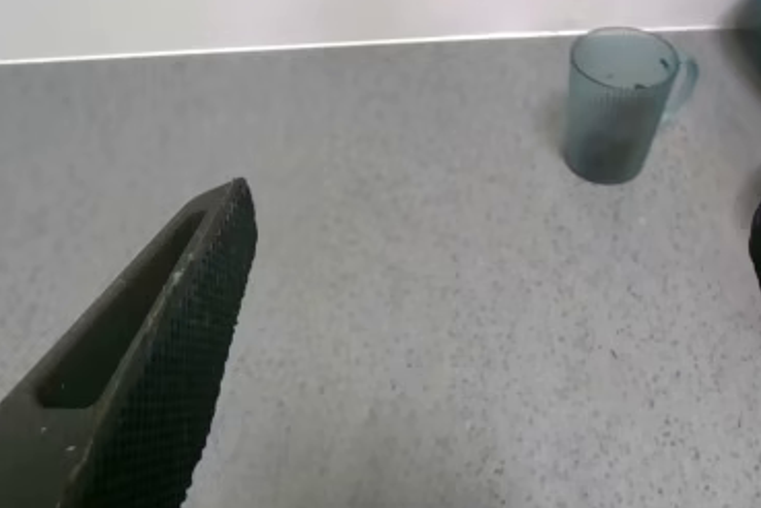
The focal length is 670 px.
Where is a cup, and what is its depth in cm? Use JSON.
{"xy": [627, 62], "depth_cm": 55.6}
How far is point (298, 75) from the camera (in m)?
0.694
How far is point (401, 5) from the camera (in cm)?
69.6
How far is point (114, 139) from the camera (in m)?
0.633
